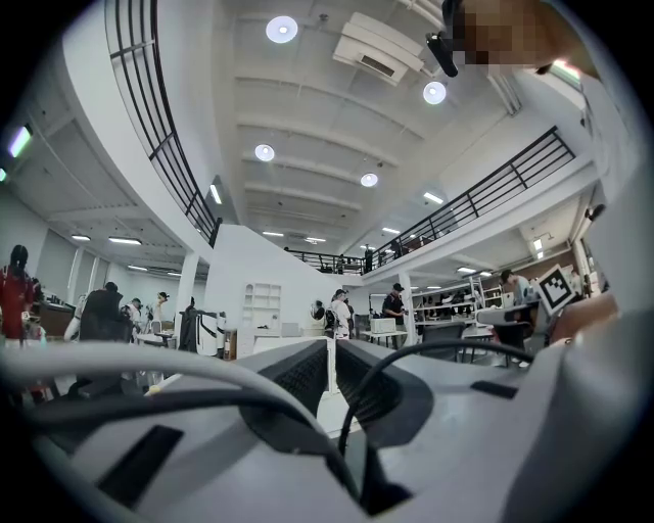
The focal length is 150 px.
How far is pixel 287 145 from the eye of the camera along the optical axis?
3996 millimetres

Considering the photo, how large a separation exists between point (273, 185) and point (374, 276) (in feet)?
16.945

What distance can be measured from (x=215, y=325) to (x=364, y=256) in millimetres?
6250

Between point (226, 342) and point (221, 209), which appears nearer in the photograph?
point (226, 342)

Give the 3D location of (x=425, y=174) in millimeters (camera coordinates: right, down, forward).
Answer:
(2923, -2597, 3805)

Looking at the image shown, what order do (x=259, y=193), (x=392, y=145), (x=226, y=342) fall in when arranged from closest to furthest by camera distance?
(x=226, y=342), (x=392, y=145), (x=259, y=193)

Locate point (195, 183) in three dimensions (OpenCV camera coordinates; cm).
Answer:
(-292.6, -170.8, 255.7)

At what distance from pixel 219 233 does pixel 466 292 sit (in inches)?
273.64

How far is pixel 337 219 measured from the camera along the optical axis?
6952mm

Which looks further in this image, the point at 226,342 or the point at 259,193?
the point at 259,193

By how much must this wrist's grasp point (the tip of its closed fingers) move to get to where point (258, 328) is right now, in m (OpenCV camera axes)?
(-1.681, 1.574, 3.197)

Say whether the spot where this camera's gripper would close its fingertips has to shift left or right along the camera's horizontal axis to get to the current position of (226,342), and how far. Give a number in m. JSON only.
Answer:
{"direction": "left", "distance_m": 2.302}

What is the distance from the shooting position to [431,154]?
11.523ft

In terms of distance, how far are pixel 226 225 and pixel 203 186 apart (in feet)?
4.341

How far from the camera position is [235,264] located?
3838 mm

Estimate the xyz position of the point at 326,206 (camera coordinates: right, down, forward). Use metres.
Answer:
(-0.071, -2.257, 6.248)

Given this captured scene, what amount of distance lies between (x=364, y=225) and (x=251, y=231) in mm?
4352

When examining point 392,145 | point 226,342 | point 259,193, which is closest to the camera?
point 226,342

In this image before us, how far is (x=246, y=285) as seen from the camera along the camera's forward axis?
3.768 metres

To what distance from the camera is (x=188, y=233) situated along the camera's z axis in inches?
98.02

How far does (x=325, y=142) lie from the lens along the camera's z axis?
397.2cm

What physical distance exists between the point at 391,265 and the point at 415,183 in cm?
273.6

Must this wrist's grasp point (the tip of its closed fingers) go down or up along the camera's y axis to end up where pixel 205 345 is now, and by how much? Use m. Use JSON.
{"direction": "down", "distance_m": 1.560}

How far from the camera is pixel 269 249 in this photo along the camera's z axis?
4326 millimetres

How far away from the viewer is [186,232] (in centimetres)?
241.9

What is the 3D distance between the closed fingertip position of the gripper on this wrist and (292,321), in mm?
4254
